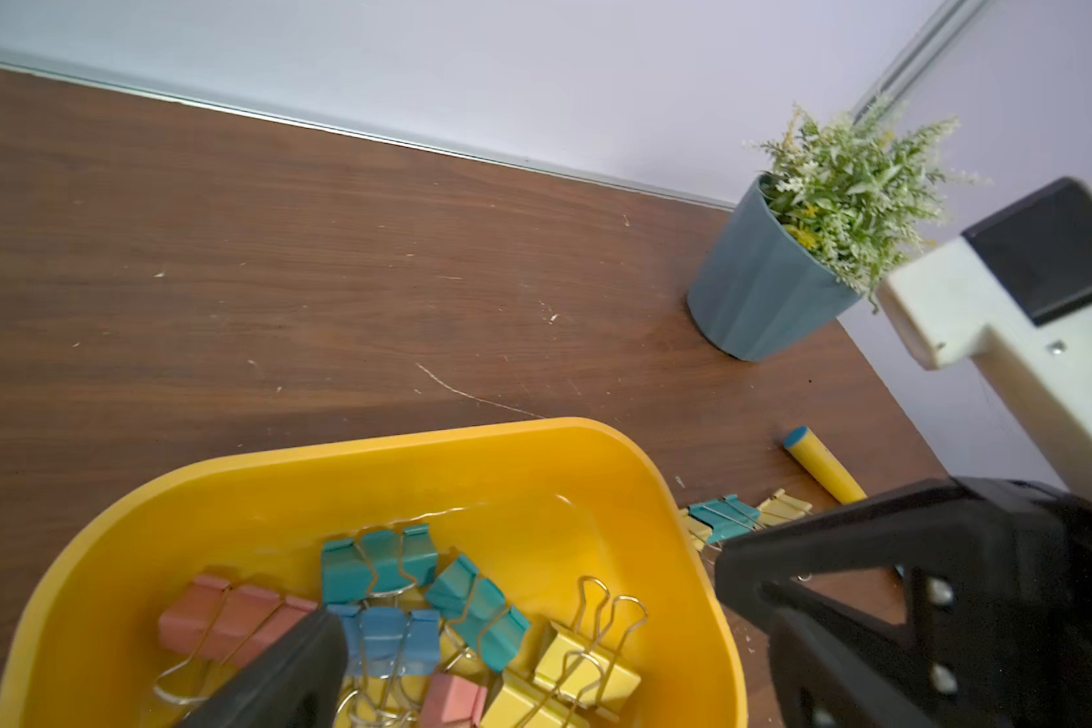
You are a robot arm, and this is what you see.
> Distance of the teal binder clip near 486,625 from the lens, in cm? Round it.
About 22 cm
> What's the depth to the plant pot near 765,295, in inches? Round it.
About 15 in
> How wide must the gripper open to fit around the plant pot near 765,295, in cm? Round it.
About 12 cm
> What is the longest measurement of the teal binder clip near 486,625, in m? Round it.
About 0.05 m
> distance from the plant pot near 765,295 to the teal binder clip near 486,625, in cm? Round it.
About 32 cm
